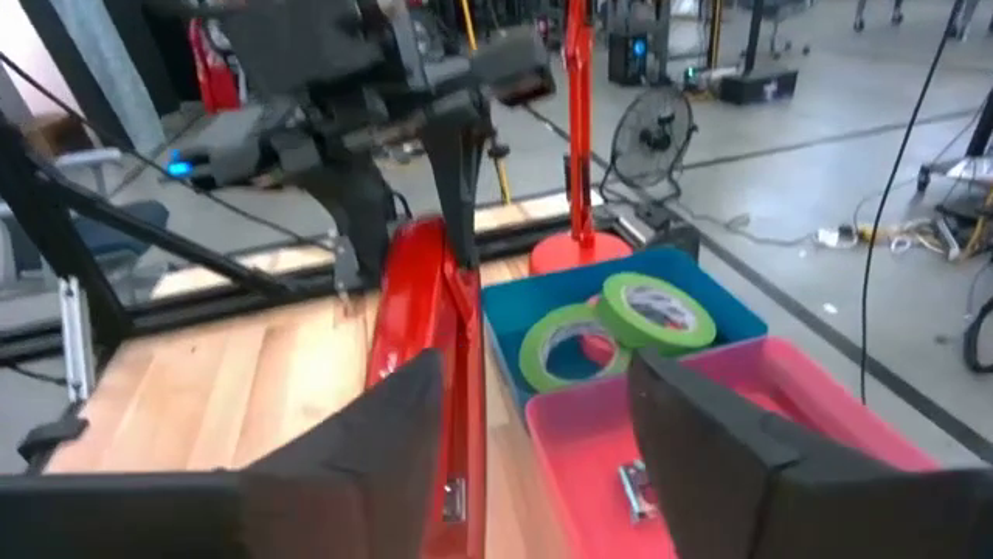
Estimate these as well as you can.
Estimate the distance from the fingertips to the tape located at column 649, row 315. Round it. 17 in
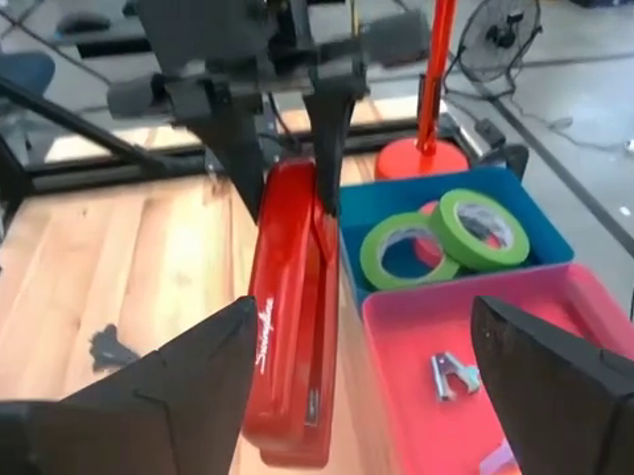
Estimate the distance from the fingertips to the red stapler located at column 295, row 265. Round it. 5 in
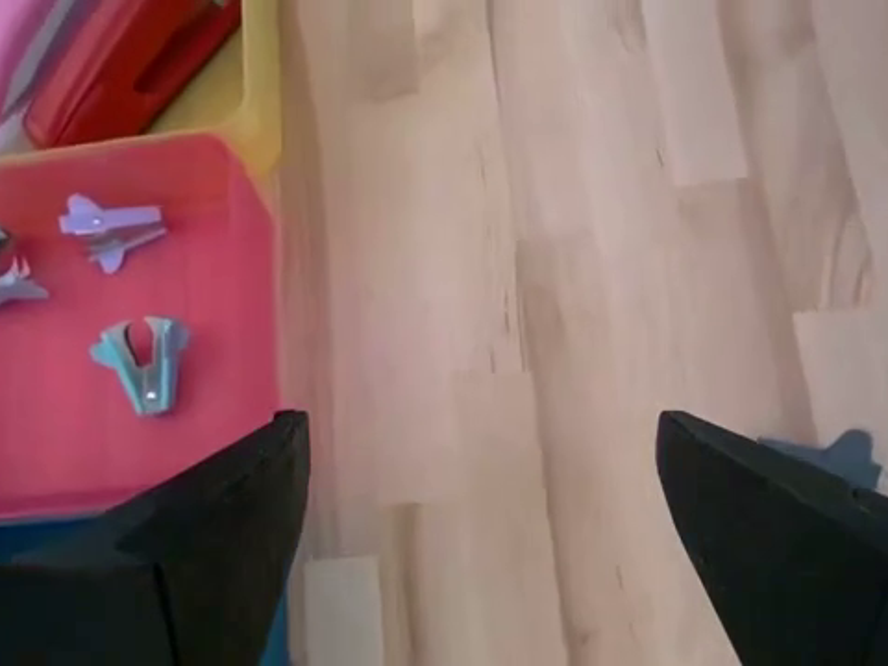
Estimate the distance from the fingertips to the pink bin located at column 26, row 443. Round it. 14 in
